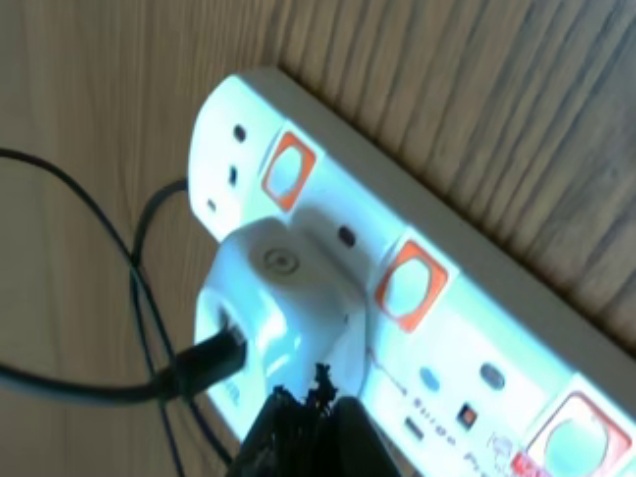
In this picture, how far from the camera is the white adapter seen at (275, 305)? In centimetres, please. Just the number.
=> 16.4
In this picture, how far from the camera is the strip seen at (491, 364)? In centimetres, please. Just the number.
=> 15.7
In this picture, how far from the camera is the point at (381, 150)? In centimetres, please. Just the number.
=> 19.7
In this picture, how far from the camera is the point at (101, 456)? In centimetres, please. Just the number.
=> 66.8
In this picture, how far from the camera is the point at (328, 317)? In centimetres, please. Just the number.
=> 16.9
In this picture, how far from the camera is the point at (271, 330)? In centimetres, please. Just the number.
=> 16.6
